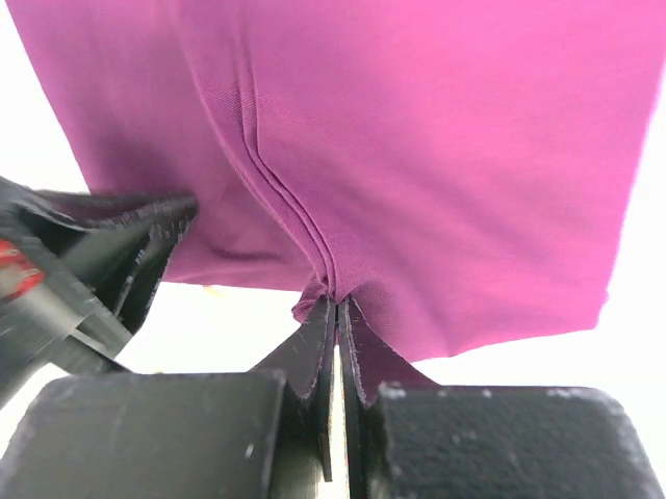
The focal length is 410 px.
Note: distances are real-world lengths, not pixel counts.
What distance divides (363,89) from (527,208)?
0.295 ft

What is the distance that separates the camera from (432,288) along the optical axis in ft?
0.671

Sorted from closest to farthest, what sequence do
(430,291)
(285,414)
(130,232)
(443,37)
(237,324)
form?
(285,414) < (443,37) < (130,232) < (430,291) < (237,324)

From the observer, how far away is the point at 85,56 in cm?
19.4

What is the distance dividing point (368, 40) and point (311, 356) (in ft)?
0.419

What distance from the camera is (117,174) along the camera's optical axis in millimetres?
223

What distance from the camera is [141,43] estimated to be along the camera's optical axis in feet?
0.604

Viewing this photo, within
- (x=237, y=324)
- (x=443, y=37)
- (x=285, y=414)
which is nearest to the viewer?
(x=285, y=414)

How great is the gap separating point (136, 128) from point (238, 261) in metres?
0.087

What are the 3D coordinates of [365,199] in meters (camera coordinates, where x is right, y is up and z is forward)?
(0.011, 0.026, 0.185)

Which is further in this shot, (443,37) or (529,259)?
(529,259)

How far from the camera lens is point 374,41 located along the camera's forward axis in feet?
0.517

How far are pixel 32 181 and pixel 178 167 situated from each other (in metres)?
0.101

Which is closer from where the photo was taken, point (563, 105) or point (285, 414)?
point (285, 414)

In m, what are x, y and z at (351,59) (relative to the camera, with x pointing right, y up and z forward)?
(0.004, 0.078, 0.162)

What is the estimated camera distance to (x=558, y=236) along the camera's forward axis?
0.190 m

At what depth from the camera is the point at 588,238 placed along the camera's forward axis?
190 millimetres

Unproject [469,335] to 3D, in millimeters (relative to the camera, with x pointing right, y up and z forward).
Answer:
(71, -44, 224)

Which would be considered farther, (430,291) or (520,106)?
(430,291)

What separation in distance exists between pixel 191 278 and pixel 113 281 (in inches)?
2.70

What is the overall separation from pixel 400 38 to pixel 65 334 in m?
0.162

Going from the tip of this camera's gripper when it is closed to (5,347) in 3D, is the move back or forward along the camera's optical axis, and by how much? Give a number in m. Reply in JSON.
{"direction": "back", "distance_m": 0.030}

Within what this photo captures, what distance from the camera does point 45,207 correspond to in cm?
12.7

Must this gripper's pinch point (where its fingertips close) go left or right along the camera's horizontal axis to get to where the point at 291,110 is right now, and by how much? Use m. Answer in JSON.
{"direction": "left", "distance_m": 0.020}

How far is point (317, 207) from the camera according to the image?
0.184 m

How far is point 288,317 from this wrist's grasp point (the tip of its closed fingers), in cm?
12.3

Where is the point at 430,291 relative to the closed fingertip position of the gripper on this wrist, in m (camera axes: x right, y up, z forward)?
(0.046, 0.000, 0.056)
